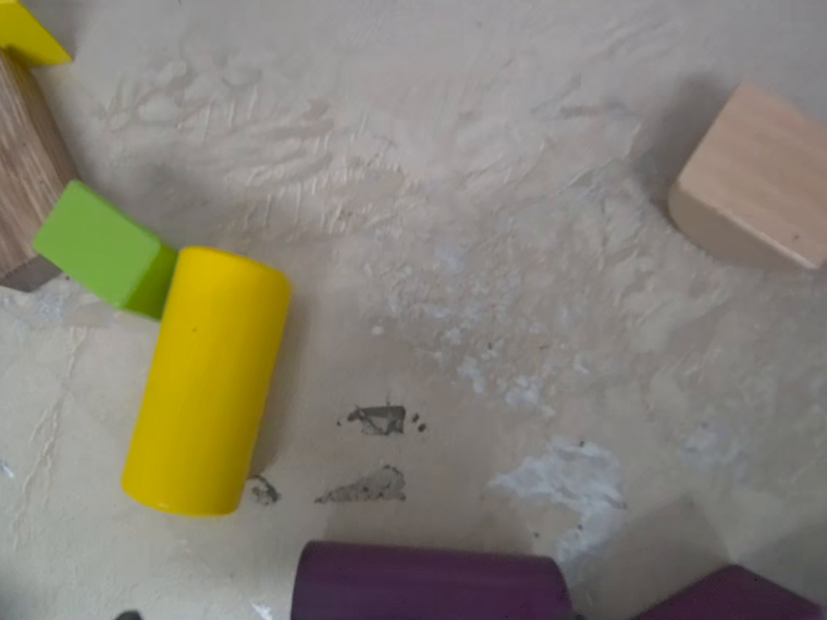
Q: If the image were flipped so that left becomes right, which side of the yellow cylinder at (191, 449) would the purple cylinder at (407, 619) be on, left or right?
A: Left.
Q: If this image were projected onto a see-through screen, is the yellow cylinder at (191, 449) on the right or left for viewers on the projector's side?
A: Left.
